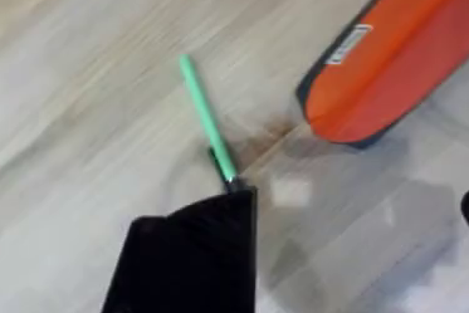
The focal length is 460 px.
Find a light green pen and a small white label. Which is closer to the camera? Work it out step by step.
Light green pen: pixel (186, 64), depth ≈ 38.3 cm
Small white label: pixel (362, 28), depth ≈ 33.7 cm
Depths: 33.7 < 38.3
Answer: small white label
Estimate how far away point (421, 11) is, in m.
0.298
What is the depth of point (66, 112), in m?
0.397
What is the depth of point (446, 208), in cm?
37.1
